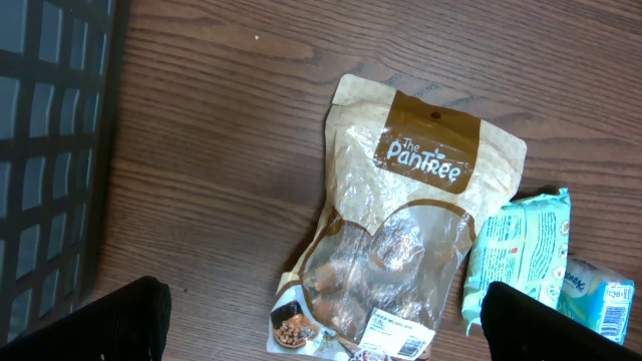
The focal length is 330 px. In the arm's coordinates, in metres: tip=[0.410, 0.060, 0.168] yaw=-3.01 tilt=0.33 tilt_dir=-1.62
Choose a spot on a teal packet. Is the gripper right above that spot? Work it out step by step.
Teal packet: at (520, 246)
Where the gripper would land: (308, 194)
Error right in the image ≈ 0.166 m
Error up in the image ≈ -0.037 m
Image right, in the arm's axes = (cos(yaw), sin(yaw)) = (cos(-3.01), sin(-3.01)) = (-0.991, -0.131)
Image up, in the arm's axes = (-sin(yaw), cos(yaw)) = (0.131, -0.991)
Move = error right × image right + error up × image up = 0.166 × (-0.991, -0.131) + (-0.037) × (0.131, -0.991) = (-0.169, 0.015) m
Target = tip + move = (0.410, 0.060) + (-0.169, 0.015) = (0.241, 0.075) m
Distance to move = √((-0.169)² + 0.015²) = 0.170 m
Lined up (within 0.02 m)? 0.170 ≥ 0.02, so no
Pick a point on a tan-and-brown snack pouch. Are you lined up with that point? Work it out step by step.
Tan-and-brown snack pouch: at (424, 165)
Where the gripper would land: (308, 194)
Error right in the image ≈ 0.082 m
Error up in the image ≈ 0.026 m
Image right, in the arm's axes = (cos(yaw), sin(yaw)) = (cos(-3.01), sin(-3.01)) = (-0.991, -0.131)
Image up, in the arm's axes = (-sin(yaw), cos(yaw)) = (0.131, -0.991)
Move = error right × image right + error up × image up = 0.082 × (-0.991, -0.131) + 0.026 × (0.131, -0.991) = (-0.078, -0.037) m
Target = tip + move = (0.410, 0.060) + (-0.078, -0.037) = (0.332, 0.023) m
Distance to move = √((-0.078)² + (-0.037)²) = 0.086 m
Lined up (within 0.02 m)? 0.086 ≥ 0.02, so no
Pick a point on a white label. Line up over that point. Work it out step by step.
White label: at (397, 337)
Where the gripper would land: (308, 194)
Error right in the image ≈ 0.068 m
Error up in the image ≈ -0.105 m
Image right, in the arm's axes = (cos(yaw), sin(yaw)) = (cos(-3.01), sin(-3.01)) = (-0.991, -0.131)
Image up, in the arm's axes = (-sin(yaw), cos(yaw)) = (0.131, -0.991)
Move = error right × image right + error up × image up = 0.068 × (-0.991, -0.131) + (-0.105) × (0.131, -0.991) = (-0.081, 0.095) m
Target = tip + move = (0.410, 0.060) + (-0.081, 0.095) = (0.329, 0.155) m
Distance to move = √((-0.081)² + 0.095²) = 0.125 m
Lined up already (within 0.02 m)? 0.125 ≥ 0.02, so no
